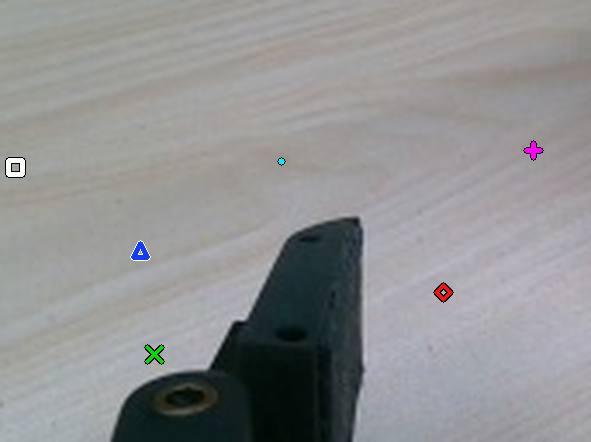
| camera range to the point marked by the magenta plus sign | 19.4 centimetres |
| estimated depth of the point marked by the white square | 20.0 centimetres |
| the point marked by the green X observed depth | 16.4 centimetres |
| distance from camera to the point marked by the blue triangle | 18.1 centimetres |
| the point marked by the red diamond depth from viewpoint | 16.8 centimetres |
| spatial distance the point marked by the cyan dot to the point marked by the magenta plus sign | 6.6 centimetres |
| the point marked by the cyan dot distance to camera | 19.7 centimetres |
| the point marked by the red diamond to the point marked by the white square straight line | 10.9 centimetres |
